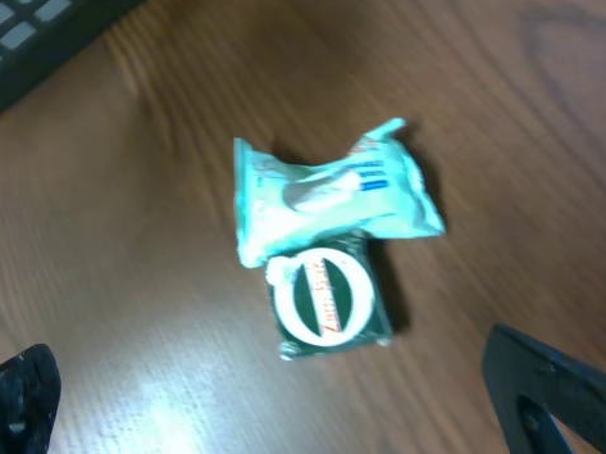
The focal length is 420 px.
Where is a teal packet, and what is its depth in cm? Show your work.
Location: (303, 203)
Edges: (235, 205), (420, 172)
Apparent size = √((420 - 235)² + (205 - 172)²) = 188 px
Actual size ≈ 11.3 cm
Distance = focal length · actual size / apparent size = 420 · 11.3 / 188 = 25.2 cm
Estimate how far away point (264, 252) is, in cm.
25.7
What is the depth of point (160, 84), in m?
0.34
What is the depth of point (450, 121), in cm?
26.8
